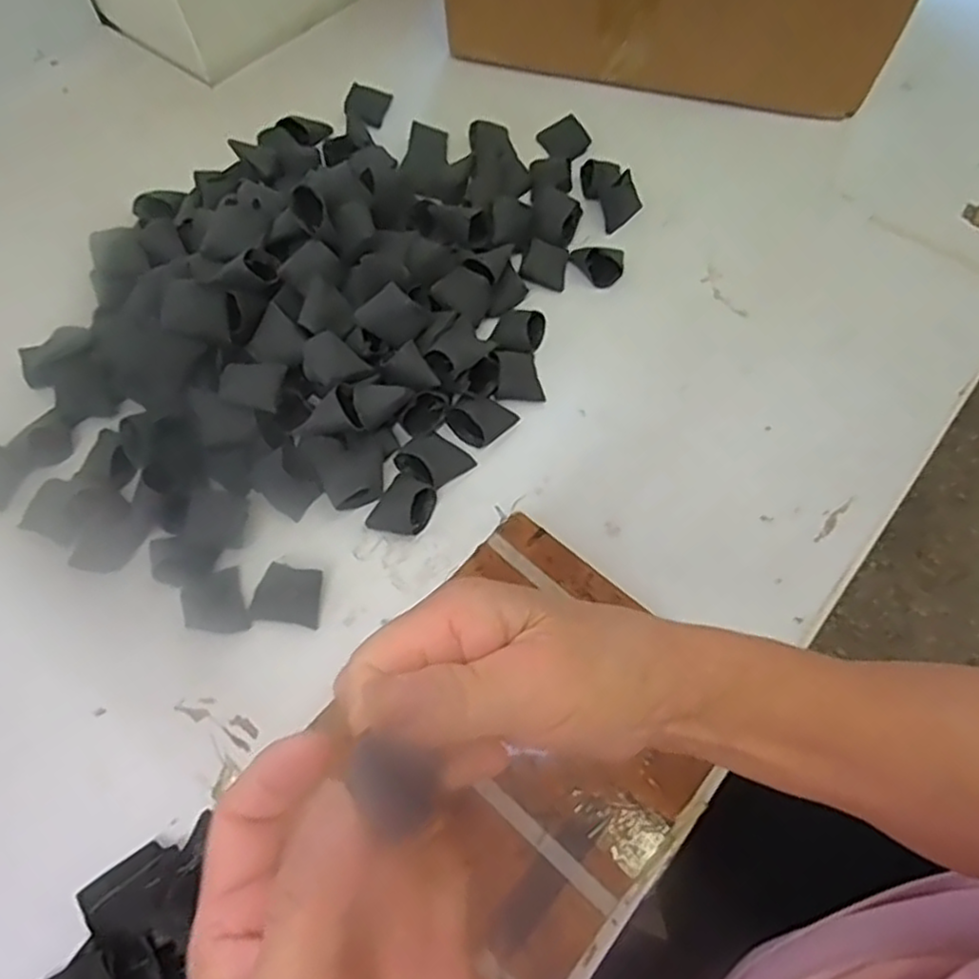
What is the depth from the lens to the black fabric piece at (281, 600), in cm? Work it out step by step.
Edge pixels: (255, 590), (320, 600)
True span across the view ≈ 4.0 cm
Apparent span = √((320 - 255)² + (600 - 590)²) = 66 px
Focal length ≈ 710 px
Distance = focal length × true span / apparent span = 710 × 4.0 / 66 = 43.0 cm
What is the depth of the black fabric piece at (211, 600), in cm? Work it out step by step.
Edge pixels: (183, 613), (244, 598)
True span across the view ≈ 3.8 cm
Apparent span = √((244 - 183)² + (613 - 598)²) = 63 px
Distance = focal length × true span / apparent span = 710 × 3.8 / 63 = 42.8 cm
